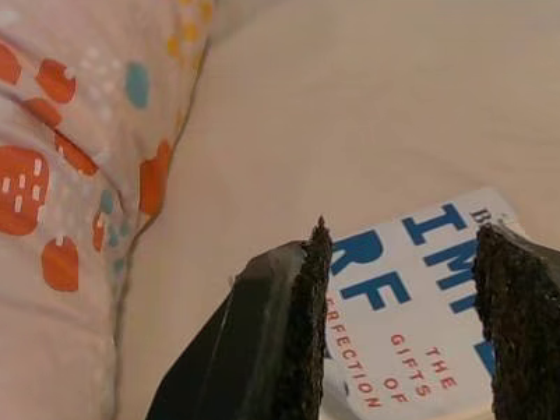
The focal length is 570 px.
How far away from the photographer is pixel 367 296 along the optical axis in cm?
35.3

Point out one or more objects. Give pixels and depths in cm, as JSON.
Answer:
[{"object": "white book", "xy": [425, 325], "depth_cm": 33.3}]

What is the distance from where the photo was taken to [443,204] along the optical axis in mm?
391

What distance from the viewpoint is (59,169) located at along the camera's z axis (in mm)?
308

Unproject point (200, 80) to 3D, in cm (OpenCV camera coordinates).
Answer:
(-6.7, -11.2, 50.0)

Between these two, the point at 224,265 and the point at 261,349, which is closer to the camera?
the point at 261,349

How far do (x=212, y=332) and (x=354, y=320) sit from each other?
27.8cm

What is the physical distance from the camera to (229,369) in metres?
0.068

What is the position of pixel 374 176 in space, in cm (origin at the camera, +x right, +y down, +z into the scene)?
(7.1, -2.5, 41.9)

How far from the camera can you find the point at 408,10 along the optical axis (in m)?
0.521

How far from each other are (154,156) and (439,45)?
27.0 cm

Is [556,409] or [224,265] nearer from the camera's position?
[556,409]

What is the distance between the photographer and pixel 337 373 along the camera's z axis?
319 mm

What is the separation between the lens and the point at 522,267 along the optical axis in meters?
0.083

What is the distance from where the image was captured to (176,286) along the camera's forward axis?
394 millimetres

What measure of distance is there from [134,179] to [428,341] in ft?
0.669

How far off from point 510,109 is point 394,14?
0.498 ft
